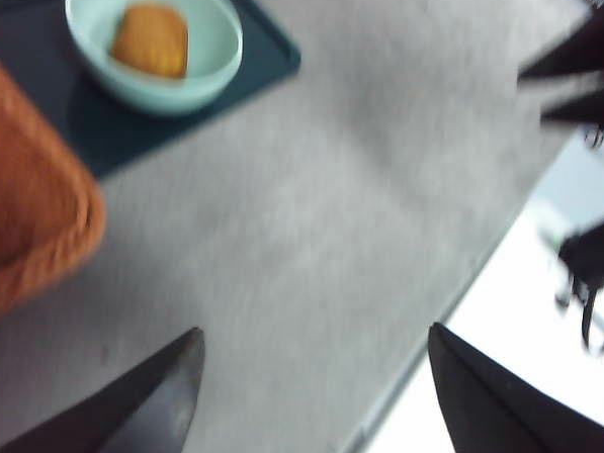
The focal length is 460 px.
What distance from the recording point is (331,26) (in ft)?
1.653

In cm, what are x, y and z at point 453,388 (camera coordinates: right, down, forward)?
(3.4, 3.6, 10.1)

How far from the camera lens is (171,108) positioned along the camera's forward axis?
36.1 cm

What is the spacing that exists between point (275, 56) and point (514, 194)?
297 mm

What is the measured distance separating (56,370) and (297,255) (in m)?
0.178

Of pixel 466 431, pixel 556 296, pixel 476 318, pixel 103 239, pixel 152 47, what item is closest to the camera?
pixel 466 431

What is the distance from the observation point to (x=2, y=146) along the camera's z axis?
0.272 meters

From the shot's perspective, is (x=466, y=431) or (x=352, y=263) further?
(x=352, y=263)

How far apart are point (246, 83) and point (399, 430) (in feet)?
1.031

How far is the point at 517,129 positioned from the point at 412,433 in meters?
0.398

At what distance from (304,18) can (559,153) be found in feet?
1.180

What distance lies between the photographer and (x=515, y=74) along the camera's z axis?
2.013 feet

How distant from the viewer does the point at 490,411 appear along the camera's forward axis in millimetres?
84

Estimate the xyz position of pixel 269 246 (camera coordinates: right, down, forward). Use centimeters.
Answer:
(-2.5, 1.5, 35.9)

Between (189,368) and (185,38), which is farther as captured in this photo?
(185,38)

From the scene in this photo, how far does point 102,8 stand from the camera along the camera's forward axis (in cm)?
36.3

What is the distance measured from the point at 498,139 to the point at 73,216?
1.524 feet

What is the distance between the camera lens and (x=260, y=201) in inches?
14.70

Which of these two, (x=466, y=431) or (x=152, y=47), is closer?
(x=466, y=431)

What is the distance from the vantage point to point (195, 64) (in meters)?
0.398

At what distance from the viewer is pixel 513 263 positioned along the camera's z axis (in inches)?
17.87

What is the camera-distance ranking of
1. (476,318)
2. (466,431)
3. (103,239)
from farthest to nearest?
(476,318)
(103,239)
(466,431)

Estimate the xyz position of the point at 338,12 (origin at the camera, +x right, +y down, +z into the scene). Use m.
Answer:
(0.041, -0.241, 0.519)
